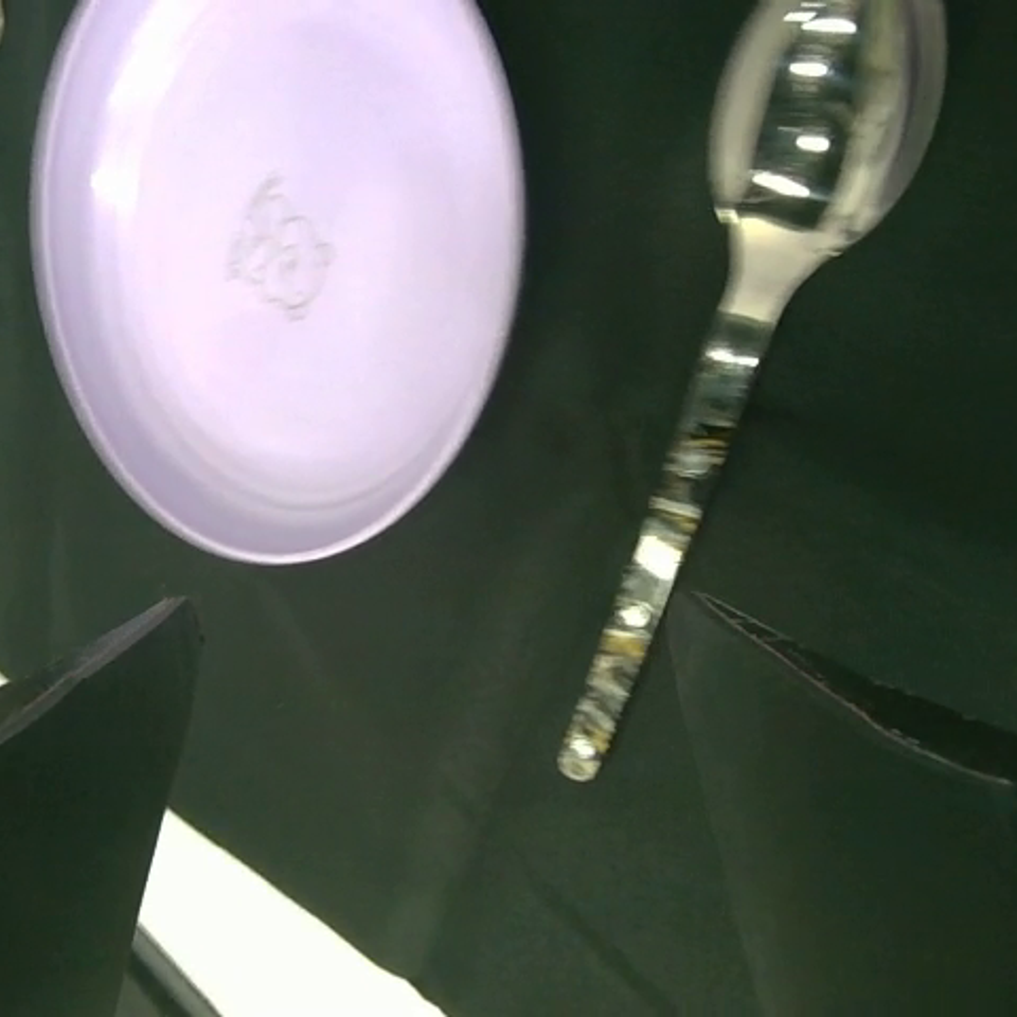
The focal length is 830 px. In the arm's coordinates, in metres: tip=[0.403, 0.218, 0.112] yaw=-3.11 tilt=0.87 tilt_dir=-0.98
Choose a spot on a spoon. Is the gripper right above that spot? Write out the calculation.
Spoon: pixel (833, 83)
Where the gripper would land: (630, 525)
Error right in the picture ≈ 0.048 m
Error up in the picture ≈ 0.105 m
Picture right, in the arm's axes = (cos(yaw), sin(yaw)) = (cos(-3.11), sin(-3.11)) = (-1.000, -0.032)
Picture up, in the arm's axes = (-sin(yaw), cos(yaw)) = (0.032, -1.000)
Move = error right × picture right + error up × picture up = 0.048 × (-1.000, -0.032) + 0.105 × (0.032, -1.000) = (-0.045, -0.107) m
New position = tip + move = (0.403, 0.218) + (-0.045, -0.107) = (0.358, 0.111) m
Length of the move = √((-0.045)² + (-0.107)²) = 0.116 m
Lined up (within 0.02 m)? 0.116 ≥ 0.02, so no
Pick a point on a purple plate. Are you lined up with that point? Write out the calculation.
Purple plate: pixel (278, 181)
Where the gripper would land: (630, 525)
Error right in the picture ≈ -0.118 m
Error up in the picture ≈ 0.105 m
Picture right, in the arm's axes = (cos(yaw), sin(yaw)) = (cos(-3.11), sin(-3.11)) = (-1.000, -0.032)
Picture up, in the arm's axes = (-sin(yaw), cos(yaw)) = (0.032, -1.000)
Move = error right × picture right + error up × picture up = -0.118 × (-1.000, -0.032) + 0.105 × (0.032, -1.000) = (0.121, -0.101) m
New position = tip + move = (0.403, 0.218) + (0.121, -0.101) = (0.524, 0.117) m
Length of the move = √(0.121² + (-0.101)²) = 0.158 m
Lined up (within 0.02 m)? 0.158 ≥ 0.02, so no
